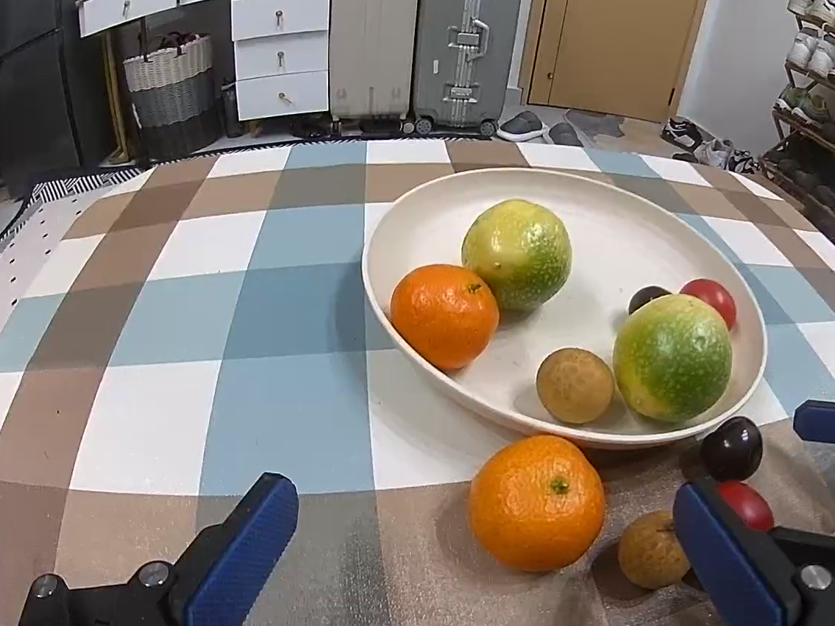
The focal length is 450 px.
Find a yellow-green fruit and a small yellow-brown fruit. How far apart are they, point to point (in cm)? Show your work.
Yellow-green fruit: at (516, 246), depth ≈ 17.2 cm
Small yellow-brown fruit: at (650, 555), depth ≈ 11.6 cm
Difference in the image plane ≈ 10.7 cm
Depth difference = 17.2 - 11.6 = 5.6 cm
Total distance = √(difference in the image plane² + depth difference²) = √(10.7² + 5.6²) = 12.1 cm
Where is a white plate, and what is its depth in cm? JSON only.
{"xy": [626, 243], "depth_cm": 26.6}
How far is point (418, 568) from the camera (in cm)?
12.7
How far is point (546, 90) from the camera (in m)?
1.948
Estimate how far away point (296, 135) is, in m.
1.419
